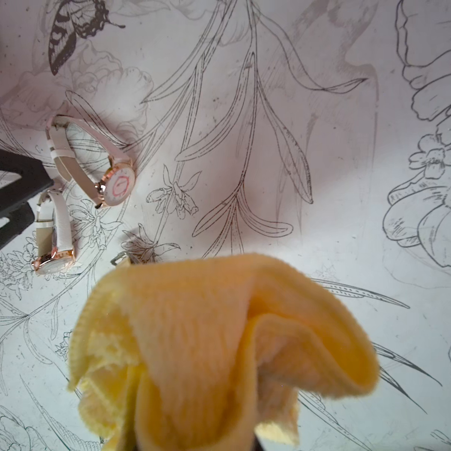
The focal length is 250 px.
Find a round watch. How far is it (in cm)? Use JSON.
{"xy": [108, 193], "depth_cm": 17.5}
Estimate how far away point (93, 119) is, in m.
0.19
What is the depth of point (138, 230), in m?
0.20
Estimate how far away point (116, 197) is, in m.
0.18
